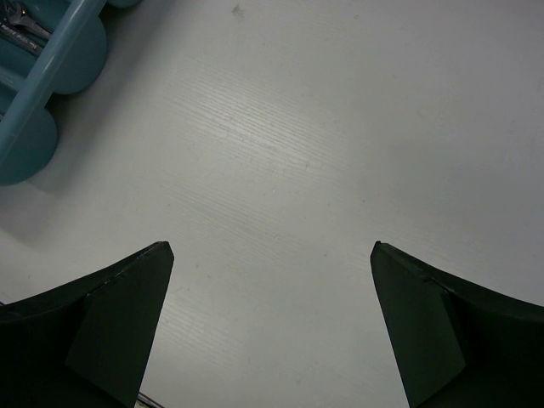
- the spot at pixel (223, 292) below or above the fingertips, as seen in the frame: Below.
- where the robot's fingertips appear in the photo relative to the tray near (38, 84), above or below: Below.
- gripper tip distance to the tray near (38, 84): 12.2 inches.
